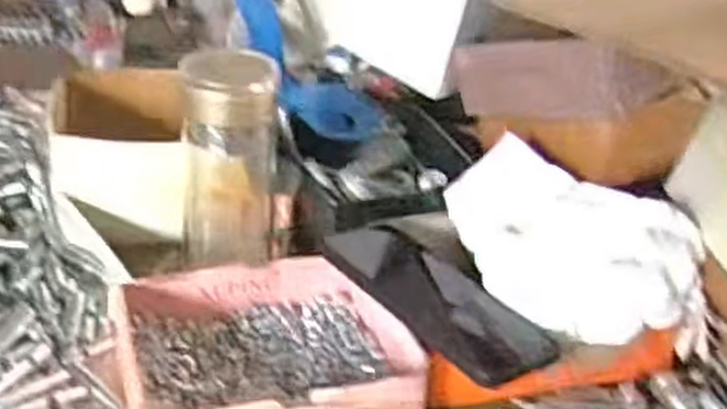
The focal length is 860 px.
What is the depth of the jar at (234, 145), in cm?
61.1
